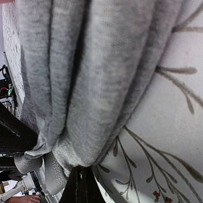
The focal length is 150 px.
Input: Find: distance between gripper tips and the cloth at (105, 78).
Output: ~77 millimetres.
